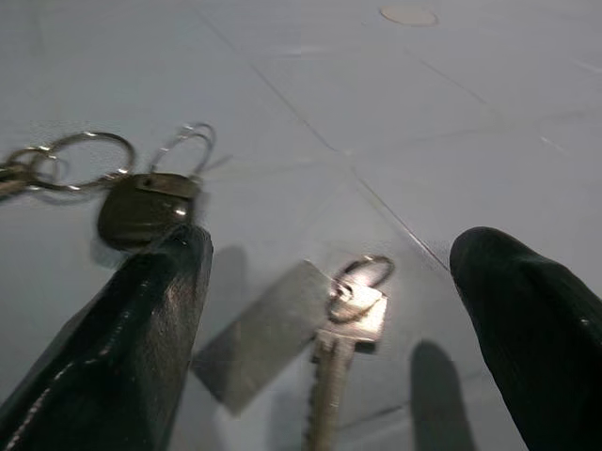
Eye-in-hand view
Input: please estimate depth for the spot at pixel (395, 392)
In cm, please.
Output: 9.9 centimeters
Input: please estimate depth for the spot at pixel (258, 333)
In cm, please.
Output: 10.9 centimeters
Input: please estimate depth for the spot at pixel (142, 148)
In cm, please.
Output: 15.8 centimeters
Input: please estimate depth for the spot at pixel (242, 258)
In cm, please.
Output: 12.5 centimeters
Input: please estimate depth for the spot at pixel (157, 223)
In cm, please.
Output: 12.2 centimeters
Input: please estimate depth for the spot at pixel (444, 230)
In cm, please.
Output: 14.0 centimeters
